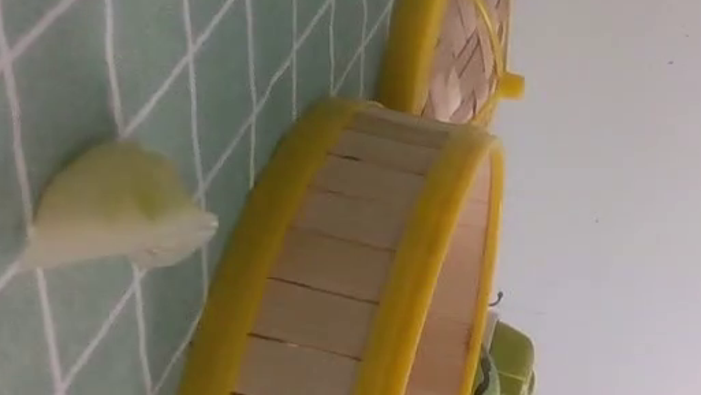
[INFO] lens-to-point <90, 245> distance: 317 millimetres
[INFO] pale green dumpling in frame: Yes
[INFO] point <595, 375> vs the steamer at <328, 360> nearer: The steamer at <328, 360>
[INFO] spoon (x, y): Spoon not visible
[INFO] depth at point <215, 194>: 422 millimetres
